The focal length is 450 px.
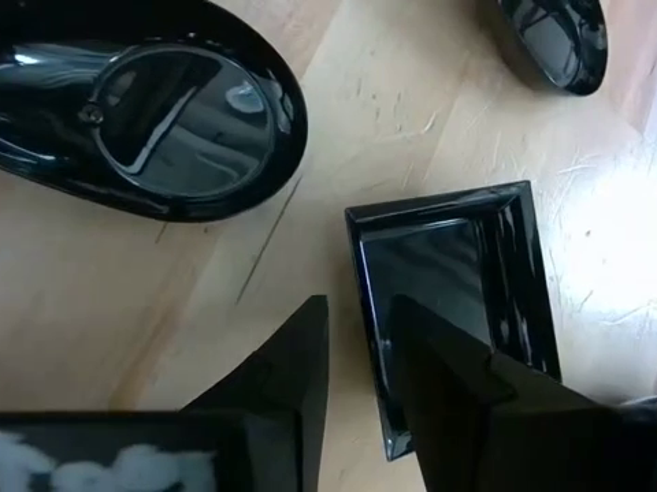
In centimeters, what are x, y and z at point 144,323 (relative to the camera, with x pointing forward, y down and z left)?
(10.0, 1.7, 4.1)

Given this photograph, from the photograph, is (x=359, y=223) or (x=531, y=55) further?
(x=531, y=55)

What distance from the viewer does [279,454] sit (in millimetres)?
47

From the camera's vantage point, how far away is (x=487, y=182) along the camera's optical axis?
0.144 metres

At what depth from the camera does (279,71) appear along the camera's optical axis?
0.107 meters

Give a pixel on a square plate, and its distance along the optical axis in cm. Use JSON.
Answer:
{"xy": [468, 274], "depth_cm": 13.6}

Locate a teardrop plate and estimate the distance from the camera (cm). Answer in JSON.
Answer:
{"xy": [125, 111], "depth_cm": 8.9}

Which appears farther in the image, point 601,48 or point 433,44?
point 601,48

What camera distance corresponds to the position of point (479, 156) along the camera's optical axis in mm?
143

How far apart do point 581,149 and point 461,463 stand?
0.457ft

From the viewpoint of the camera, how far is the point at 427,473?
0.082 meters

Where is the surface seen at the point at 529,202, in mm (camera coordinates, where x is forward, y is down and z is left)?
(128, -12, -58)

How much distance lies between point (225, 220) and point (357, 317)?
0.044 metres

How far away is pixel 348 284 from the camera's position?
0.400 feet

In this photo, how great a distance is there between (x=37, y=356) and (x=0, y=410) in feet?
0.039

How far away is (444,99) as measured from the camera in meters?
0.139

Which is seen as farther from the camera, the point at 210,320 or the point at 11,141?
the point at 210,320

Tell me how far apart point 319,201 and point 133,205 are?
4.7 cm

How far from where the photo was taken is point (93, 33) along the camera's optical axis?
0.278ft
